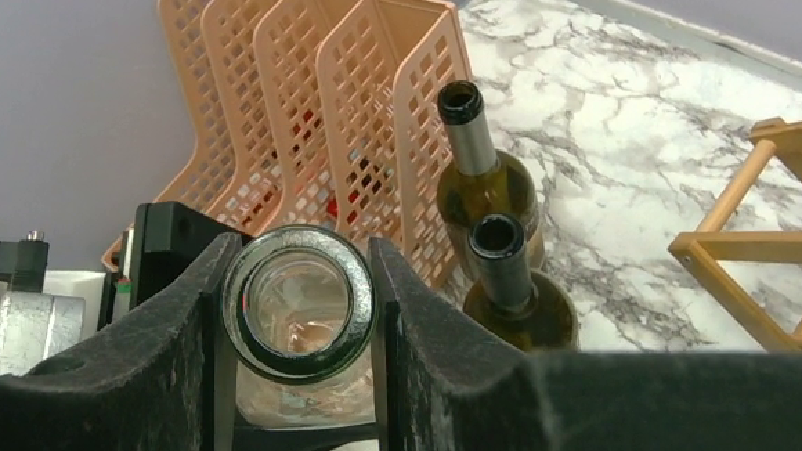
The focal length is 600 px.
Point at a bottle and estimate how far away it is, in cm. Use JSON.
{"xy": [484, 183], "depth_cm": 42.5}
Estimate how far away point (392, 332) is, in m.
0.10
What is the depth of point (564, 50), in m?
0.76
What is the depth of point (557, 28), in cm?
78.6
